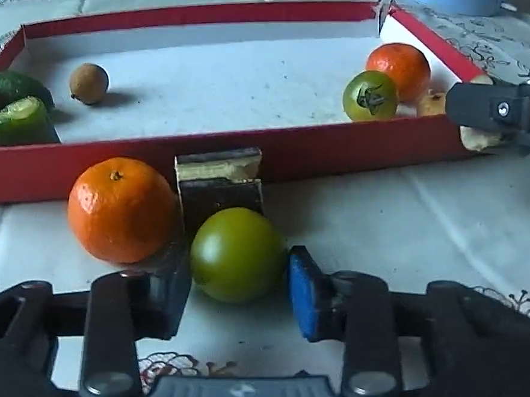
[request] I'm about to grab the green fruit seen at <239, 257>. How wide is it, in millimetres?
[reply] about 31mm
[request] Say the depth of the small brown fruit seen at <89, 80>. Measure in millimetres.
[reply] about 265mm
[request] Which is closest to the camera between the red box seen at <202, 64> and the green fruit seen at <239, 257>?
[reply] the green fruit
